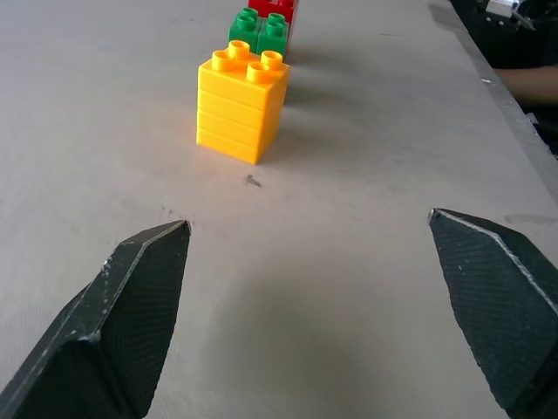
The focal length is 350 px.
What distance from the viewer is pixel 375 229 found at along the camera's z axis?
0.147 metres

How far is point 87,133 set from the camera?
0.535ft

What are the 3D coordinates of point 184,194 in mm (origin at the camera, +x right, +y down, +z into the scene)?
(-40, -7, 145)

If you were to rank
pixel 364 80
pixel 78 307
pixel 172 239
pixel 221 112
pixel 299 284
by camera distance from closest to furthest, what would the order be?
pixel 78 307 → pixel 172 239 → pixel 299 284 → pixel 221 112 → pixel 364 80

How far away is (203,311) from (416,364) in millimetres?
67

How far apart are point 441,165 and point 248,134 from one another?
11.1 centimetres

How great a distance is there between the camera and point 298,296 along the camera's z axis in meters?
0.117

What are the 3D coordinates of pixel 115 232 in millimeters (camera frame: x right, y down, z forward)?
(-60, 8, 126)

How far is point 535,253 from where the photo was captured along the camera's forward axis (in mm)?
69

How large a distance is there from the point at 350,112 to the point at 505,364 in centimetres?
17.7

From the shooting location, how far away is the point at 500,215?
167 mm

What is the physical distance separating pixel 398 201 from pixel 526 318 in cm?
10.4

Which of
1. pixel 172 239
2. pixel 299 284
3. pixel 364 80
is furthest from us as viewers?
pixel 364 80

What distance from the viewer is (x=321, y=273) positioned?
0.125m

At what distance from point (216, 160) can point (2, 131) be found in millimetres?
98

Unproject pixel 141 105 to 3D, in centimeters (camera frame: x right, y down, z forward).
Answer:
(-7.5, -5.8, 18.7)

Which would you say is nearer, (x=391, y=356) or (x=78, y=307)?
(x=78, y=307)

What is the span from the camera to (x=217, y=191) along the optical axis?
0.149m

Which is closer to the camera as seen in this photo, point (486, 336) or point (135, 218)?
point (486, 336)

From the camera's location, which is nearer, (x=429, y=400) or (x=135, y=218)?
(x=429, y=400)

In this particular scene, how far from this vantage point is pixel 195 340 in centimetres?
10.1

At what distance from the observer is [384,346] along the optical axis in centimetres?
10.7

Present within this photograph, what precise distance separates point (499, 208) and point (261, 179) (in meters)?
0.120
